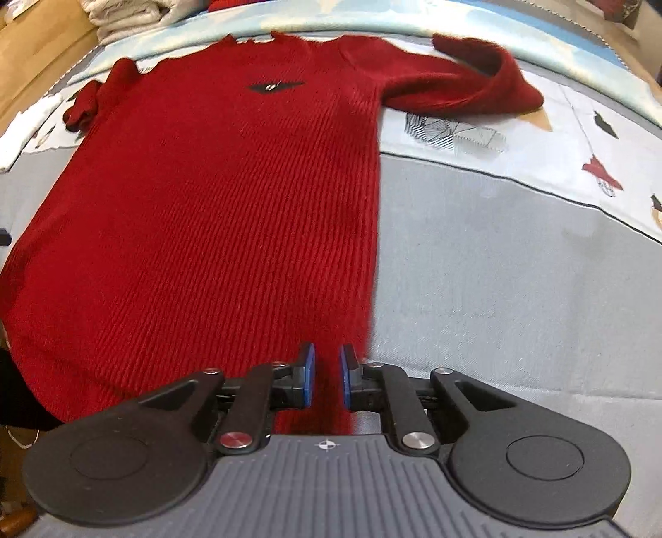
point [142, 228] camera range: 10.7 inches.
point [524, 355] depth from viewpoint: 7.8 inches.
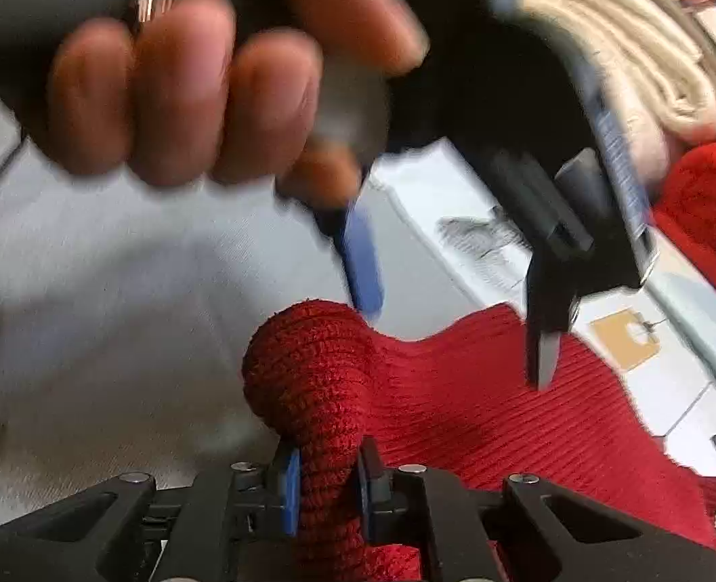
point [423, 22] camera range: 5.3 inches.
point [7, 170] depth from viewpoint: 11.8 inches.
